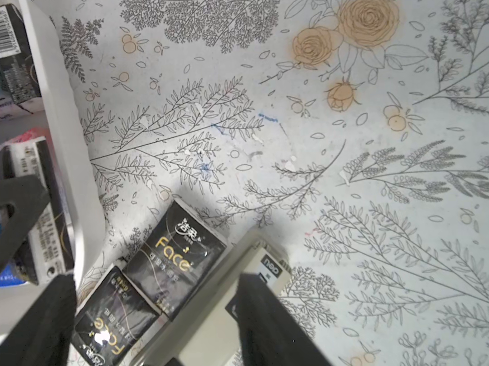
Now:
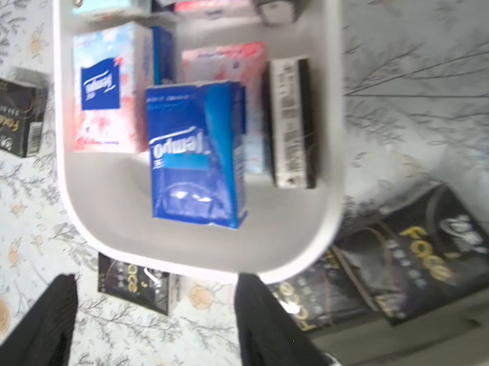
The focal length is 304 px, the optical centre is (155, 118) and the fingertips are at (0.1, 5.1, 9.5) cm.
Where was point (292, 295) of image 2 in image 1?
[103, 326]
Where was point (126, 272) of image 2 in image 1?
out of view
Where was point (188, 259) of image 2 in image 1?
out of view
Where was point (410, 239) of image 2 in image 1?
[161, 247]
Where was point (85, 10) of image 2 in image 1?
out of view
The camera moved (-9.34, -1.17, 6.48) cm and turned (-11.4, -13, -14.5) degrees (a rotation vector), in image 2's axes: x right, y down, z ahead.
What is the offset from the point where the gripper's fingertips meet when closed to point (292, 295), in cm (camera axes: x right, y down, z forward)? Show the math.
Match in image 1: (103, 326)
Lens distortion: small
With the camera's turn undone = (103, 326) rotated by (11.4, 13, 14.5) degrees = (137, 235)
Shift in x = 137 − 292 = -155 px
Pixels from centre = 137 − 155 = -18 px
Depth = (focal length × move right − pixels from centre × move ahead) / shift = (304 × (-9.34) − (-18) × 6.48) / (-155) = (-2839.36 − (-116.64)) / (-155) = -2722.72 / (-155) = 17.6 cm
Right of the camera ≈ 7.9 cm
Down from the camera ≈ 9.6 cm
Offset = (right, down, depth) − fingertips = (7.9, 9.6, 17.6) − (0.1, 5.1, 9.5) = (7.8, 4.5, 8.1) cm
Between the fingers? no
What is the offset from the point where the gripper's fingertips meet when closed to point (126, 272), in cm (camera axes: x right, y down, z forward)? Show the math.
Match in image 1: out of view, so can't triangulate
Depth ≈ 22.7 cm
Right of the camera ≈ -2.1 cm
Down from the camera ≈ 10.7 cm
Offset = (right, down, depth) − fingertips = (-2.1, 10.7, 22.7) − (0.1, 5.1, 9.5) = (-2.2, 5.6, 13.2) cm
Between the fingers? no
